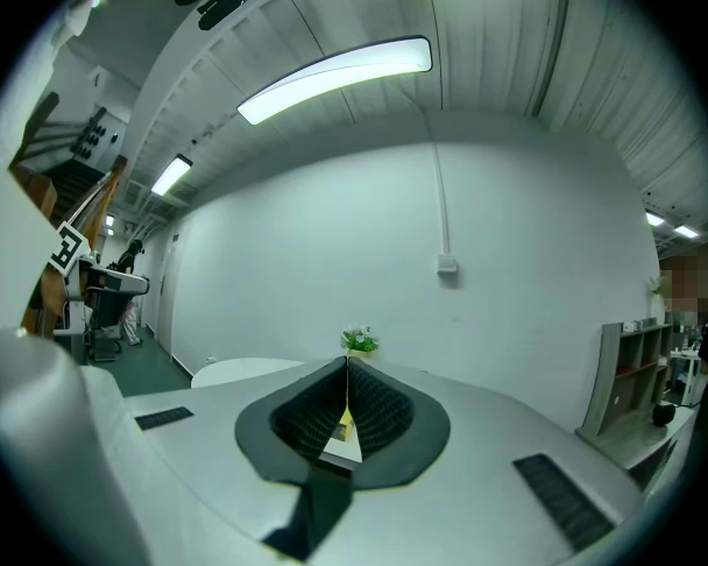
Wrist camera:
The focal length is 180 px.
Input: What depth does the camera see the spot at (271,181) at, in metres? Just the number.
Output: 1.364
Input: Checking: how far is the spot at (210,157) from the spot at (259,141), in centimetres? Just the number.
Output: 80.1
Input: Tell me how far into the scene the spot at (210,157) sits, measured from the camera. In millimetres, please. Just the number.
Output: 1474
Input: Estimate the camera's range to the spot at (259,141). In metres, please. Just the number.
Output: 1.348
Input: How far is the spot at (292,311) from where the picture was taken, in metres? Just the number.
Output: 1.081
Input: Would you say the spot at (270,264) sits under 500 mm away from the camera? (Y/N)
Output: N
